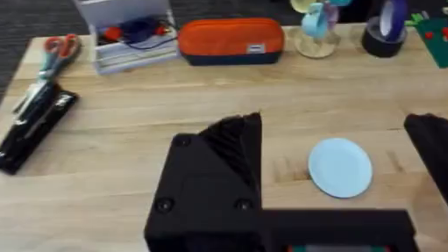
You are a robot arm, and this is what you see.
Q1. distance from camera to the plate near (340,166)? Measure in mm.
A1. 585

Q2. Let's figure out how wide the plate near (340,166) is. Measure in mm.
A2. 118

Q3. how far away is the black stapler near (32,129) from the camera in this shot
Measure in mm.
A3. 593

